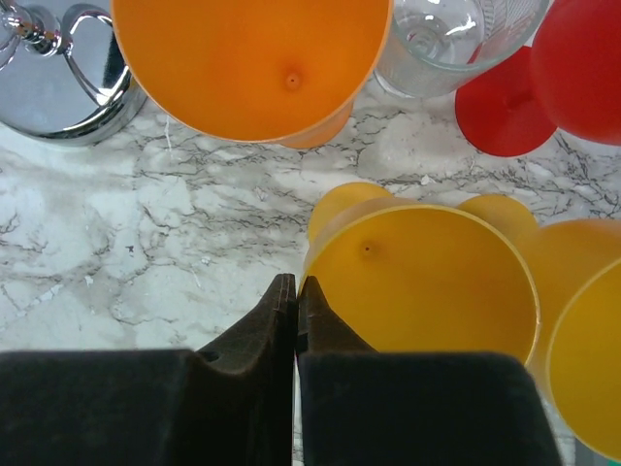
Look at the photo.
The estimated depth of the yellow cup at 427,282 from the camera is 7.0 in.
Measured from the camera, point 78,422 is 1.1 in away.
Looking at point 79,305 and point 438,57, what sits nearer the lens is point 438,57.
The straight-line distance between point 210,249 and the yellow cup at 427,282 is 7.1 in.
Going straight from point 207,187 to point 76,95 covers 4.3 in.
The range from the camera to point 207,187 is 11.4 in.
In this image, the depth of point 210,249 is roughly 11.8 in.
